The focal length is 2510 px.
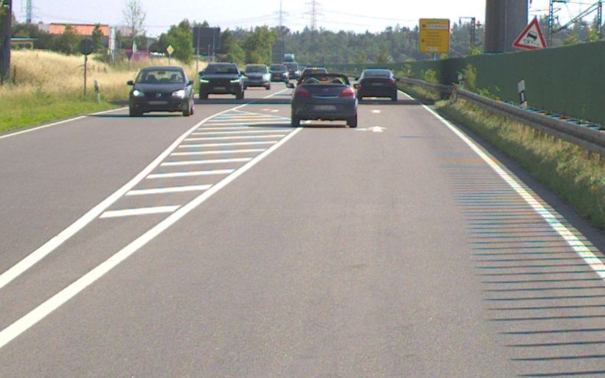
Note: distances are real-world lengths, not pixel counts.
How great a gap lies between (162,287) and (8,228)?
625 centimetres

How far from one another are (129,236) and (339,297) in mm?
5686

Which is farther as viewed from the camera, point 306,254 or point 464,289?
point 306,254

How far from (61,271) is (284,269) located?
1.71 meters

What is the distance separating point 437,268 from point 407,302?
9.45 feet

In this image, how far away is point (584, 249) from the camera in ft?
70.0

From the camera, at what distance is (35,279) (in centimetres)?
1819

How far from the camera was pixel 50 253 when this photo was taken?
814 inches

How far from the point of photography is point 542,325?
15185 millimetres

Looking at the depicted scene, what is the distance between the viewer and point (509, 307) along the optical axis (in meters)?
16.3

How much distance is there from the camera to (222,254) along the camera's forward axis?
818 inches

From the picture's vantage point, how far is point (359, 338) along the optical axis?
1447 cm

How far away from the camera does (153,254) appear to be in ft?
67.9

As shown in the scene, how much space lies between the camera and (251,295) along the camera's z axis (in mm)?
17093

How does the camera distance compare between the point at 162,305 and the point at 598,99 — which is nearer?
the point at 162,305

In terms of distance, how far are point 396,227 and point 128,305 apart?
8.14 m

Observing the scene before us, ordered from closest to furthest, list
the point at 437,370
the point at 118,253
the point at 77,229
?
the point at 437,370 < the point at 118,253 < the point at 77,229

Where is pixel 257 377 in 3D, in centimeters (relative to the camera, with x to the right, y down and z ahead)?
(-23, 94, 1261)

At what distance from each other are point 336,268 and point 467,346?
17.7 ft

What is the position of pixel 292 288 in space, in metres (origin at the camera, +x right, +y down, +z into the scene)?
(-0.06, 0.70, 17.68)

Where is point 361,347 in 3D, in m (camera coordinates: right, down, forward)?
(0.33, 0.88, 13.97)

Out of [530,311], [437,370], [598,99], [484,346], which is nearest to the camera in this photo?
[437,370]

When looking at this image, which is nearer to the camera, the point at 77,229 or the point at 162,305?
the point at 162,305
